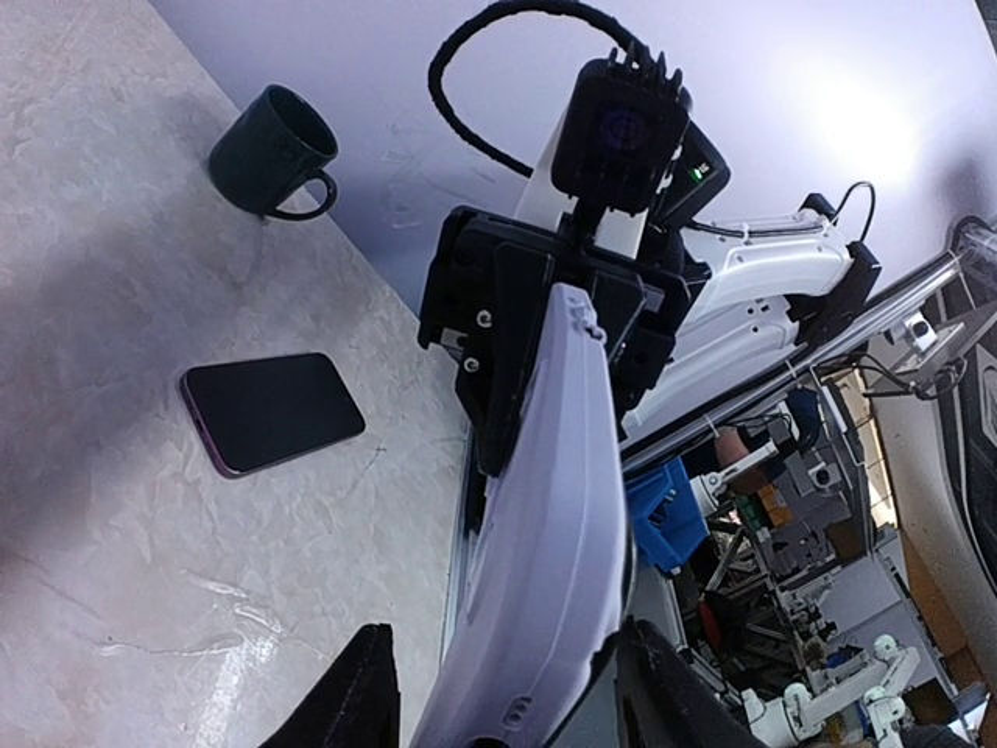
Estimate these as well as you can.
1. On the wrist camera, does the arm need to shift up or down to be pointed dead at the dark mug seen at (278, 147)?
Up, as the camera sees it.
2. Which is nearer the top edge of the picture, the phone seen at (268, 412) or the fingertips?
The phone seen at (268, 412) is nearer the top of the picture than the fingertips.
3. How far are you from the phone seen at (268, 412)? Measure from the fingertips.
That's about 28.0 centimetres.
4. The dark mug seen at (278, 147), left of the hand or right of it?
Pretty sure it's left.
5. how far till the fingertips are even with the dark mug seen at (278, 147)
Looks like 37.1 centimetres.
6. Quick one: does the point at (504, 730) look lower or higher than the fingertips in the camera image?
In the camera image, the point at (504, 730) appears lower than the fingertips.
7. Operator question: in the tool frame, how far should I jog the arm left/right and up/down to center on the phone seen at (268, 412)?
Shift 14.7 centimetres left and 7.9 centimetres down.
